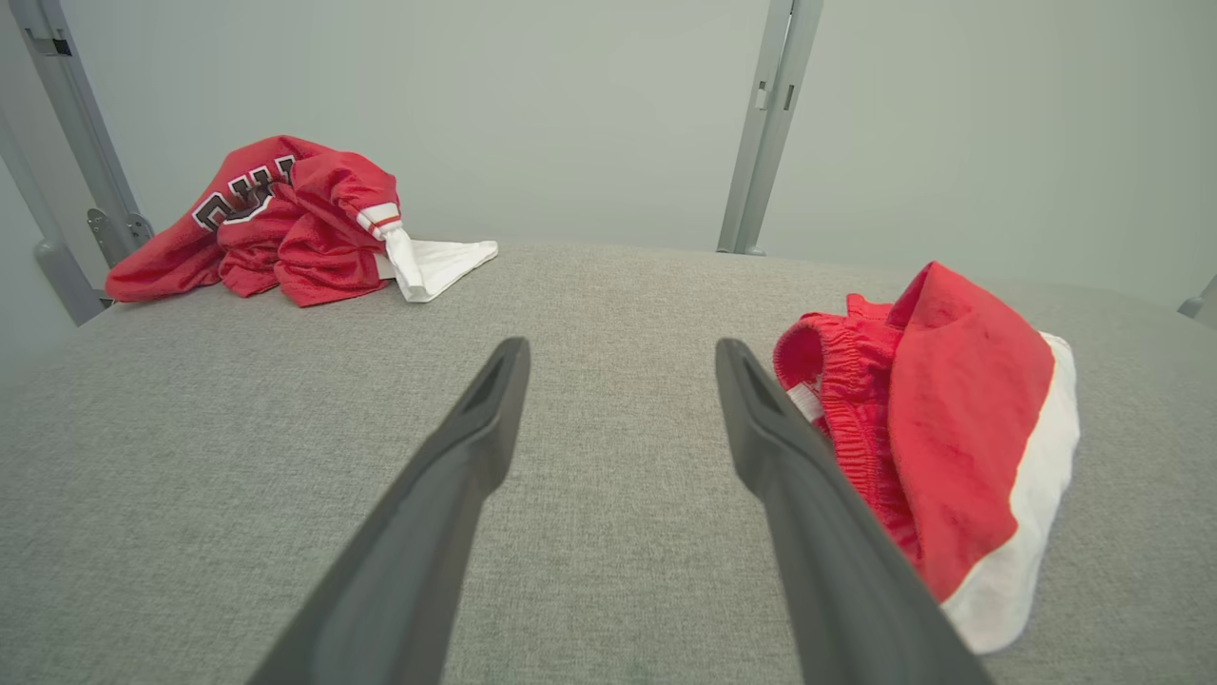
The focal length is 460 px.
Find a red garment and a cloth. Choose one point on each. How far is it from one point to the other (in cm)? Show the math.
Red garment: at (268, 234), depth ≈ 32.3 cm
Cloth: at (923, 377), depth ≈ 20.5 cm
Offset across the image ≈ 39.4 cm
Depth offset = 32.3 - 20.5 = 11.8 cm
Distance = sqrt(offset across the image^2 + depth offset^2) = sqrt(39.4^2 + 11.8^2) = 41.1 cm
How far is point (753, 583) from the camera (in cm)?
18.6
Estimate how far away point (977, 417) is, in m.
0.201
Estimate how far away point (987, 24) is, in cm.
63.3
